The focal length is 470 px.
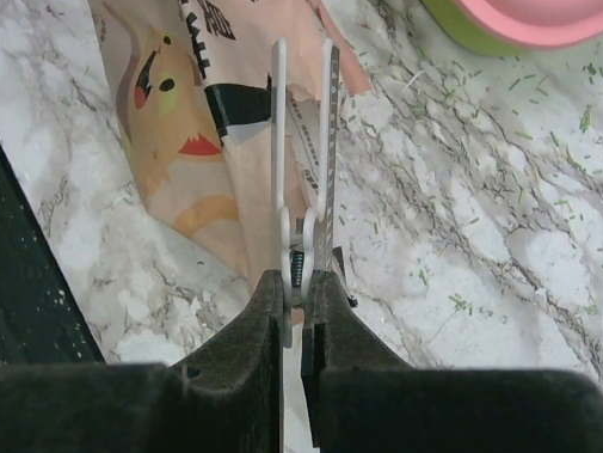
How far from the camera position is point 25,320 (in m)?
0.340

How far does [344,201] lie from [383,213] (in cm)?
3.1

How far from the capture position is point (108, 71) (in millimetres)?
297

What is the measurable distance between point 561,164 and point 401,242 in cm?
14.5

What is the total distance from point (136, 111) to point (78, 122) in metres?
0.112

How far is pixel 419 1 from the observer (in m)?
0.370

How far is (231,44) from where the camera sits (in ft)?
0.669

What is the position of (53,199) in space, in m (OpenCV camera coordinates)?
(-0.180, -0.020, 0.348)

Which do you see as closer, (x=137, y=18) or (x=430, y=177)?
(x=137, y=18)

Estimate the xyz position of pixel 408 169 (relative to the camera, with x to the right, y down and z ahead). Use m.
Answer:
(0.083, -0.044, 0.358)

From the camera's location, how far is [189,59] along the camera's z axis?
0.233m

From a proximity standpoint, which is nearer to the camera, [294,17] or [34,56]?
[294,17]

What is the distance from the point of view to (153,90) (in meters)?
0.255

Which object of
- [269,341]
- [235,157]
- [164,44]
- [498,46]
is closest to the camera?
[269,341]

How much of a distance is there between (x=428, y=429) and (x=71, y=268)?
1.174 feet

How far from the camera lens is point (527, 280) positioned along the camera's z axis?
354 millimetres

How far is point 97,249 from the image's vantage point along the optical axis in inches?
13.61

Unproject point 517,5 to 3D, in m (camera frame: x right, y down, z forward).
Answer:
(0.131, -0.134, 0.275)

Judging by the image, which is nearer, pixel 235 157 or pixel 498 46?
pixel 235 157

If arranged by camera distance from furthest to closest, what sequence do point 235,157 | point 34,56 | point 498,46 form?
point 34,56 > point 498,46 > point 235,157

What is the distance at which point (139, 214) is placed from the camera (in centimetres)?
34.9

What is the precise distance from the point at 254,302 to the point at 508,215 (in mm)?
301

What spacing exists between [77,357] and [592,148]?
0.424m
